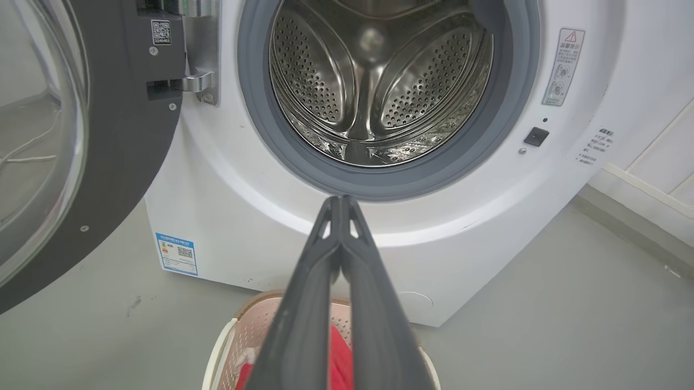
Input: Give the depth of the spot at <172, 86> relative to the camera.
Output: 0.277 m
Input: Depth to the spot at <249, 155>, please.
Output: 0.378 m
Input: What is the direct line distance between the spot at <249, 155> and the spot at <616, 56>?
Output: 0.443 m
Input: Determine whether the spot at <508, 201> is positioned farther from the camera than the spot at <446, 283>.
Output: No
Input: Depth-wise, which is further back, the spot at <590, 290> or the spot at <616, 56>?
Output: The spot at <590, 290>
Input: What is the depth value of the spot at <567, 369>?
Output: 0.606 m
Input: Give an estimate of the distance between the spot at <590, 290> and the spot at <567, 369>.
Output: 0.400 m
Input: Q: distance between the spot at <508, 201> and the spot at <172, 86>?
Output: 0.448 m
